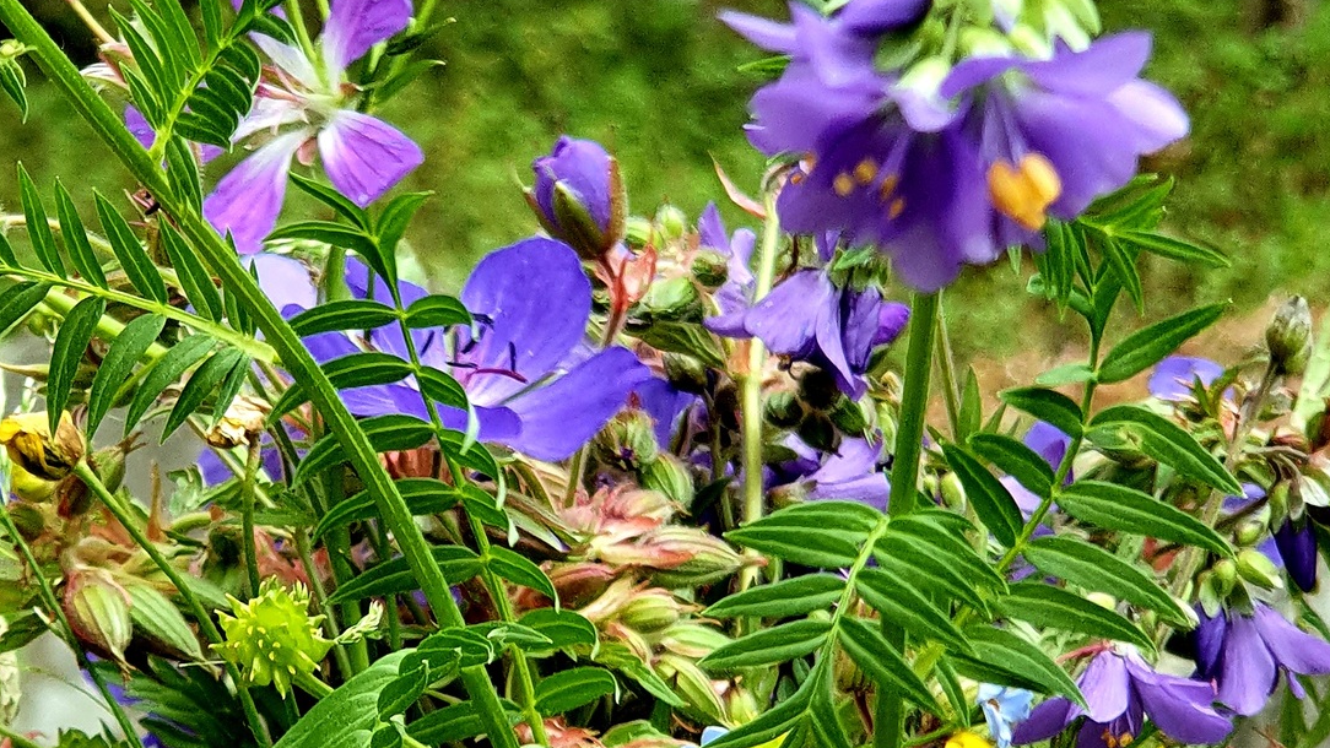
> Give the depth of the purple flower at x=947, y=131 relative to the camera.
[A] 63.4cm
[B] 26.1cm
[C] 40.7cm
[B]
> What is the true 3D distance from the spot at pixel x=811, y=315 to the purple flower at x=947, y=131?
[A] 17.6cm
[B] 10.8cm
[B]
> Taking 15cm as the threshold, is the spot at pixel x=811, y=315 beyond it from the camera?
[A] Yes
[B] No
[A]
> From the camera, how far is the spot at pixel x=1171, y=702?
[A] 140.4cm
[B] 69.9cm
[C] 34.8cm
[C]
